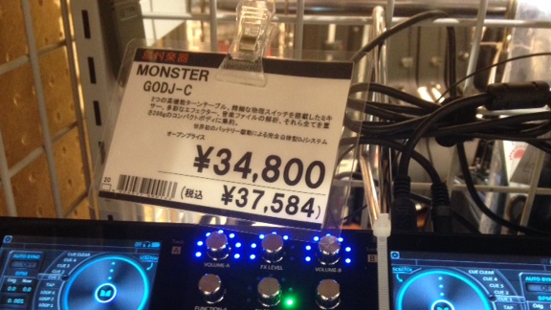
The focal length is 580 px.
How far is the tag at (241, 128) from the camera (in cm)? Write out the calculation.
Edges: (115, 114), (338, 149)
True size ≈ 10.0 cm
Size in the image = √((338 - 115)² + (149 - 114)²) = 226 px
Depth = focal length × true size / size in the image = 580 × 10.0 / 226 = 25.7 cm
